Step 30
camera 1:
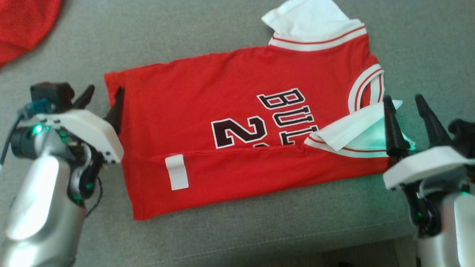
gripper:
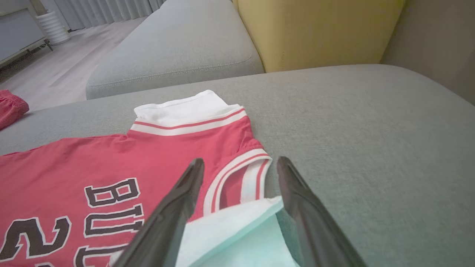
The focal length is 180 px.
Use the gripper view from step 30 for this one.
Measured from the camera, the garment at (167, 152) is 22 cm away.
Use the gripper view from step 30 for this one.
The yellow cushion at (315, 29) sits 42 cm from the camera.
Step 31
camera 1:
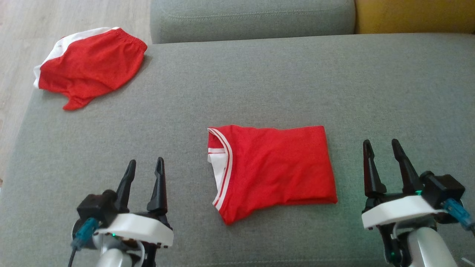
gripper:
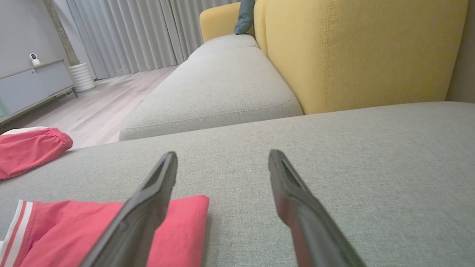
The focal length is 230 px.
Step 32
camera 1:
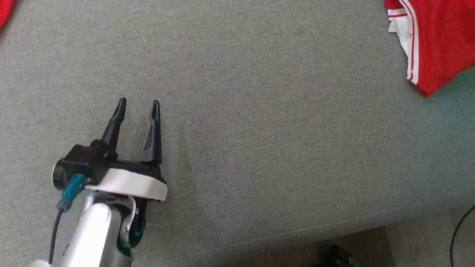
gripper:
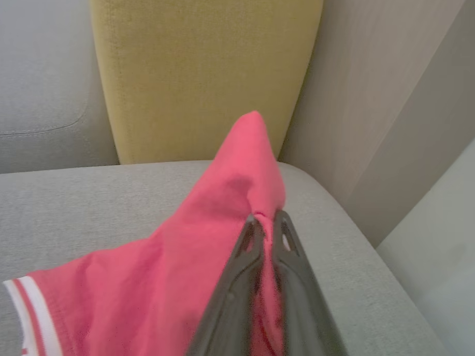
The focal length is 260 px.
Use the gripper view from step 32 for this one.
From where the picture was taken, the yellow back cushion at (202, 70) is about 36 cm away.
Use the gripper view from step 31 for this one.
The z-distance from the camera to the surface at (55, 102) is 276 cm.
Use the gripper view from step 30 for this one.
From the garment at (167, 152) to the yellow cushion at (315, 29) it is 43 cm.
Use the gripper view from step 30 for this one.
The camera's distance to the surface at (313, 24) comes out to 41 cm.
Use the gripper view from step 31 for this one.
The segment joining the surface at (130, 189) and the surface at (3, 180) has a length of 34 cm.
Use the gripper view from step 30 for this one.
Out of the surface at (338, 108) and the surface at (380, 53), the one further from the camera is the surface at (380, 53).
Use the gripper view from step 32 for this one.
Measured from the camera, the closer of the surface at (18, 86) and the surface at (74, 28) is the surface at (18, 86).
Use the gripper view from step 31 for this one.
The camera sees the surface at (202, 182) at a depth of 29 cm.
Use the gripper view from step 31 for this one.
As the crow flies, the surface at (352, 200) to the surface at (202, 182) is 17 cm.
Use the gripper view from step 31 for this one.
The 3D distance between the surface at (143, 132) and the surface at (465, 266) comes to 66 cm.
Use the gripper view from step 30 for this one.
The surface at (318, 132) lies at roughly 23 cm from the camera.
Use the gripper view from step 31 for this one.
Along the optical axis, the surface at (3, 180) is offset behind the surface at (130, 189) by 10 cm.
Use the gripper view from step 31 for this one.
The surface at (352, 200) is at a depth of 24 cm.
